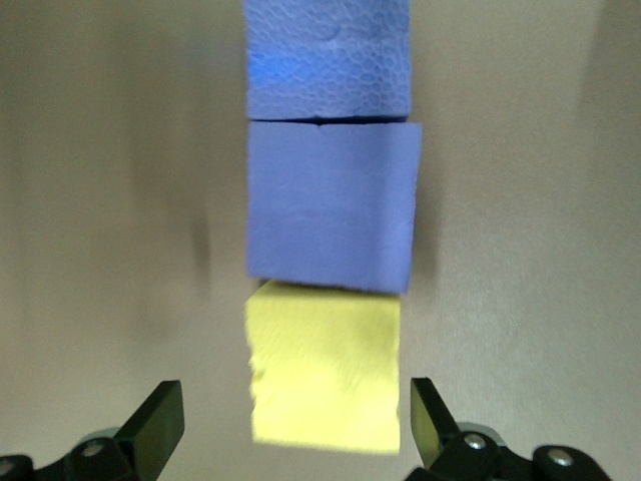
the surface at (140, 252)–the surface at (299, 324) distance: 4.9 in
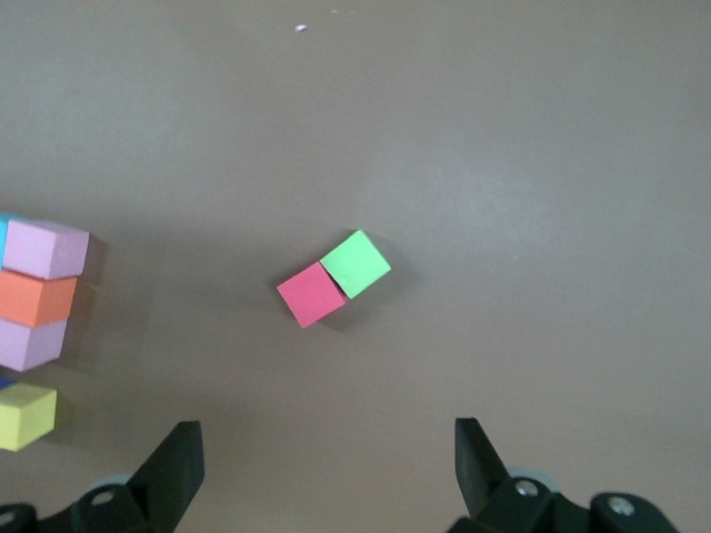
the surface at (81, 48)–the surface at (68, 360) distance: 16.7 in
